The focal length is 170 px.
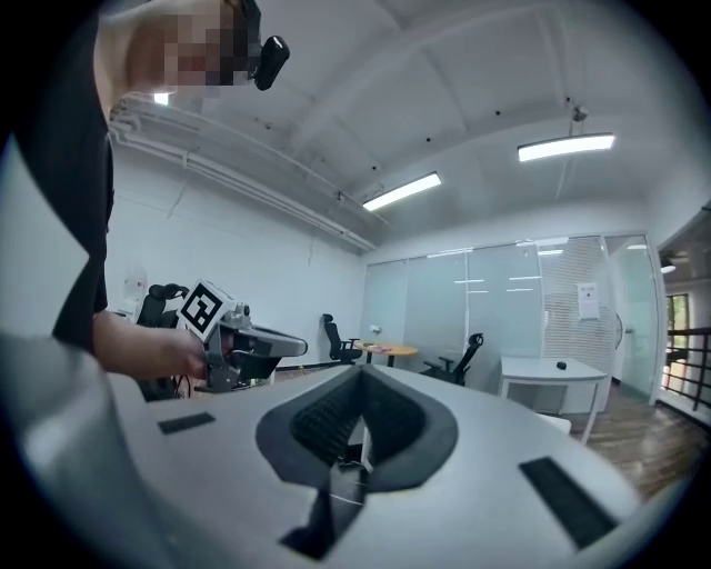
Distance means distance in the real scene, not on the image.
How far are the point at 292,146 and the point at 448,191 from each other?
2982 millimetres

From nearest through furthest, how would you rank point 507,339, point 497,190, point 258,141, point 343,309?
point 258,141
point 507,339
point 497,190
point 343,309

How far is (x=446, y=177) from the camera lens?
2508mm

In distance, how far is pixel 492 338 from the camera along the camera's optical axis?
198.1cm

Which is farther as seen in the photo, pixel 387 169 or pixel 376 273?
pixel 376 273

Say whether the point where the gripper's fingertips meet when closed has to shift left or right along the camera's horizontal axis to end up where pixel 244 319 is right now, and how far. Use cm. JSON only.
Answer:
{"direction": "left", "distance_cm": 17.2}

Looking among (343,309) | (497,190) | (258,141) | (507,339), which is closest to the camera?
(258,141)

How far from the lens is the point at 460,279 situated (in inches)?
98.49

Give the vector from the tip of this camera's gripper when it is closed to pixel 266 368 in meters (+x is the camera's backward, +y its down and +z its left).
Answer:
(-0.114, 0.078, 0.141)

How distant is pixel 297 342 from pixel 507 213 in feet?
10.891

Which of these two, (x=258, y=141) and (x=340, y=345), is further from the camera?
(x=340, y=345)

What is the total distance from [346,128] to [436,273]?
279.1cm

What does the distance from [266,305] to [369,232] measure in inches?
113.88

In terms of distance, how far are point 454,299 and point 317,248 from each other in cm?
273.1

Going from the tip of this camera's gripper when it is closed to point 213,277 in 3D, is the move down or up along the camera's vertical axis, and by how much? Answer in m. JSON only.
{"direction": "up", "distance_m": 0.135}

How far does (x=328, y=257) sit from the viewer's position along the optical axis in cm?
350.0

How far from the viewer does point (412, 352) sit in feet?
7.274

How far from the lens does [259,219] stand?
8.203ft

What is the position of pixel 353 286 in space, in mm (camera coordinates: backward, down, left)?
(-3915, 76, 209)

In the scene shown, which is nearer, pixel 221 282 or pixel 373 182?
pixel 221 282

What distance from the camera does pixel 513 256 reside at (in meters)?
1.982

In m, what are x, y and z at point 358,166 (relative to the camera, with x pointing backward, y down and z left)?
(-2.714, -2.140, 0.083)

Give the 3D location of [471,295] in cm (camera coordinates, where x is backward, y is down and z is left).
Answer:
(-233.0, 18.8, -167.9)

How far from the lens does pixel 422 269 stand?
3013 mm

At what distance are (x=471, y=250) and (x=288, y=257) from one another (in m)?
3.161

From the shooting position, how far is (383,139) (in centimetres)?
214.6

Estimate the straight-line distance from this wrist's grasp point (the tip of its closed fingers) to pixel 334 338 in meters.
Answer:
3.245
